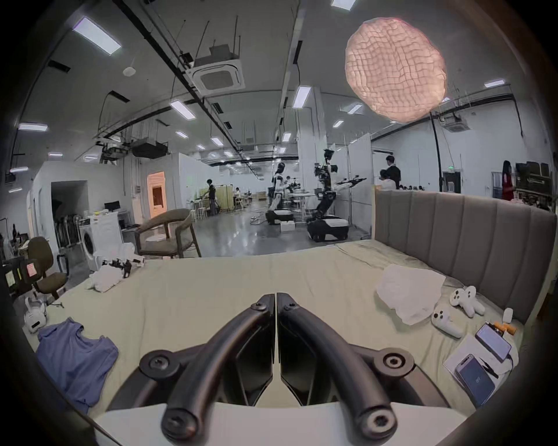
1. Could you estimate how far the surface at <306, 186> is from the camera?
[a] 576cm
[b] 268cm
[c] 393cm
a
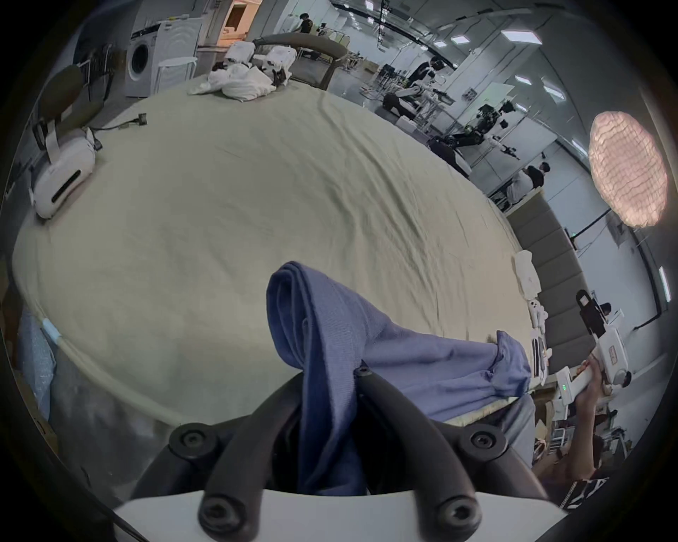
2. Could you estimate how far the surface at <254, 181> is from the camera?
[a] 58cm
[b] 119cm
[c] 13cm
[d] 28cm
d
